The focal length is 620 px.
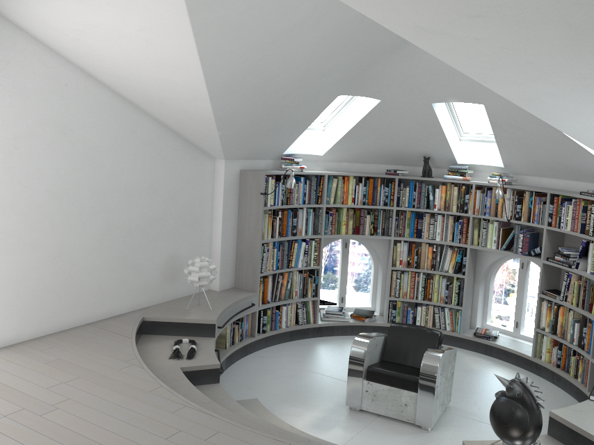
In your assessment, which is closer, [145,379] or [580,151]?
[145,379]

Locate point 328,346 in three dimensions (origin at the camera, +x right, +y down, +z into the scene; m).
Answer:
(0.38, 1.48, 7.42)

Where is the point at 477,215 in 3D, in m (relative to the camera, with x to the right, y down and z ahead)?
(2.16, -0.09, 7.32)

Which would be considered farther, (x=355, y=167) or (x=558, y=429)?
(x=355, y=167)

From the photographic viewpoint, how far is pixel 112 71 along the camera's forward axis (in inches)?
200

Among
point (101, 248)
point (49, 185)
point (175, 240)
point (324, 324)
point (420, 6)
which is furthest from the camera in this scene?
point (324, 324)

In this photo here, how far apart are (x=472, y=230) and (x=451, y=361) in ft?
7.04

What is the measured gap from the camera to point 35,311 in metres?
5.19

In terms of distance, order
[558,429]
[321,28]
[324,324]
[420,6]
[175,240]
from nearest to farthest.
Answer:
[420,6] < [558,429] < [321,28] < [175,240] < [324,324]

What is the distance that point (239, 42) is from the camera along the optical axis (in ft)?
14.3

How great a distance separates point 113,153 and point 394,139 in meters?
3.34

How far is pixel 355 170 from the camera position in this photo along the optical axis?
789cm

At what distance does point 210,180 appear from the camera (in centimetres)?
679

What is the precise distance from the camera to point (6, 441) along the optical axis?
3.57m

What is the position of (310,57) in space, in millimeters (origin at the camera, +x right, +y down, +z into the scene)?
(114, -1388, 5119)

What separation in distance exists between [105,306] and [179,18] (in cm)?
302

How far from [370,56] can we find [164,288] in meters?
3.11

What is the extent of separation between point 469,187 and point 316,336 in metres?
2.62

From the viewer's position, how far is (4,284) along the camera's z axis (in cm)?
492

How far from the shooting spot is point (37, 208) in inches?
199

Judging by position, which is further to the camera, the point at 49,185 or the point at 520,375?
the point at 520,375

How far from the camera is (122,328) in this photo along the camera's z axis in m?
5.57

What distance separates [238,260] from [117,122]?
2.24m
